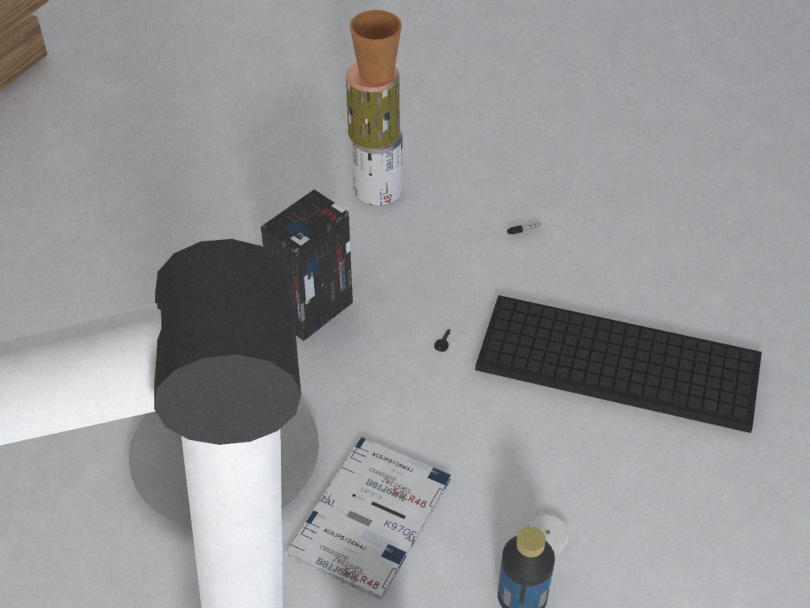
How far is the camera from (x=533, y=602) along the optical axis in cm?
131.6

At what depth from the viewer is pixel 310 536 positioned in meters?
1.40

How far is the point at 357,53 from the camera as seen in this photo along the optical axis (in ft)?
5.25

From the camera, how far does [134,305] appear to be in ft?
5.43

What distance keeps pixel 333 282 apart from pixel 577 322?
33.3 cm

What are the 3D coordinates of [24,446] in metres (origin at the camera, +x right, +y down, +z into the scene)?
(-0.475, 0.178, 1.496)

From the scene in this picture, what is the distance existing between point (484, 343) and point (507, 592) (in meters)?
0.38

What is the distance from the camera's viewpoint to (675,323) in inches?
64.36

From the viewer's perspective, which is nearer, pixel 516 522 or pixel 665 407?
pixel 516 522

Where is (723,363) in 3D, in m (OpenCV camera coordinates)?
(0.417, 0.078, 1.570)

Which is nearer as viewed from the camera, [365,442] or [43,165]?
[365,442]

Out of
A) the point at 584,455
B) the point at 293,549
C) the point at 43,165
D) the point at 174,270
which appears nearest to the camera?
the point at 174,270

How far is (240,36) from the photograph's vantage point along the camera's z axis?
81.53 inches

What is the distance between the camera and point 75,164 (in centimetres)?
184.9

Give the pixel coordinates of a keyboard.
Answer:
[622, 362]

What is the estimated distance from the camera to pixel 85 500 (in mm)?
1444

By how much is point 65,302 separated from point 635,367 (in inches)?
30.73

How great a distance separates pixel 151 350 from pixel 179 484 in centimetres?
71.7

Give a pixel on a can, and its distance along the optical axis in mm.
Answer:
(378,173), 1735 mm
